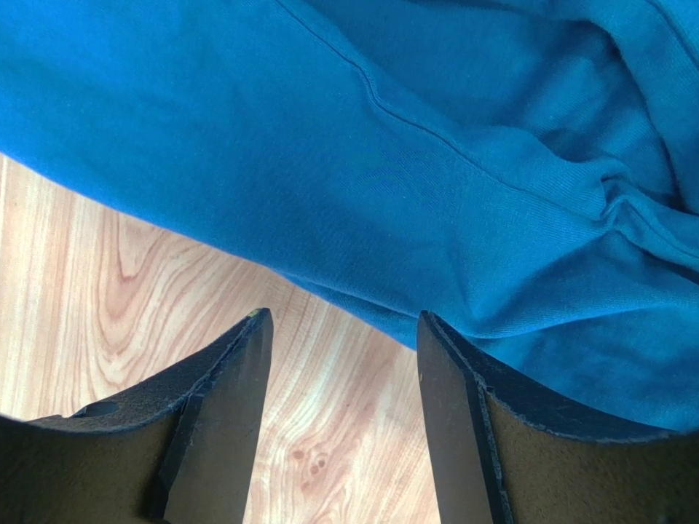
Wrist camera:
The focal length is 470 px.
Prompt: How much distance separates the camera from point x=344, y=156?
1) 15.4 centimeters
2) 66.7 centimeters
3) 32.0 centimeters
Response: 1

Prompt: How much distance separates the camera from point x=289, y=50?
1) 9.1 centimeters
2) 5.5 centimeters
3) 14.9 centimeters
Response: 3

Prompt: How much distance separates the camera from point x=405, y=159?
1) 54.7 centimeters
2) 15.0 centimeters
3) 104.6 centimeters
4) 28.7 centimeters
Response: 2

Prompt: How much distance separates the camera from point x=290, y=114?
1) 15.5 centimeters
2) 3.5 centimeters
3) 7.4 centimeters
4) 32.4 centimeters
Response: 1

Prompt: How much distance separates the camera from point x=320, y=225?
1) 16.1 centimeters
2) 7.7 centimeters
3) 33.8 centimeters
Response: 1

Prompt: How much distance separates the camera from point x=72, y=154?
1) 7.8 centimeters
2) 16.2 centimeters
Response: 2

